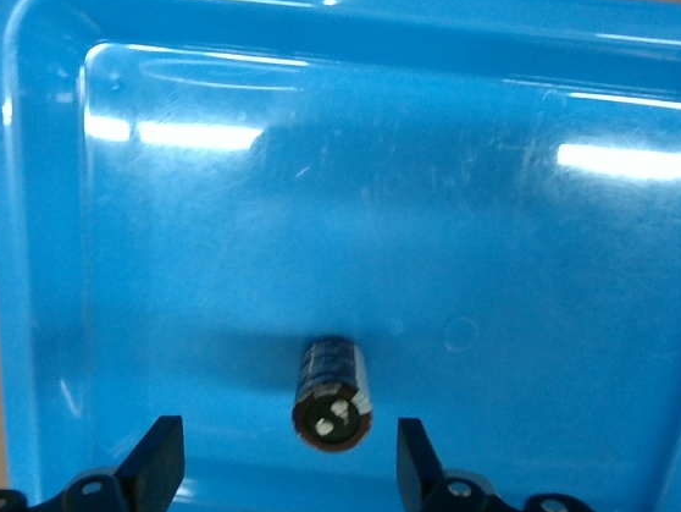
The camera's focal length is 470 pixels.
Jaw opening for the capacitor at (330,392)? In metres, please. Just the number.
0.028

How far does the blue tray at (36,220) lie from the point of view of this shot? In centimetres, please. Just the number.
18.6

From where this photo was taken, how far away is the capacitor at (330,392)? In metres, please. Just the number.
0.174

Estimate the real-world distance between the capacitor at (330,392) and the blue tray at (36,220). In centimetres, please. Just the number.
13.3

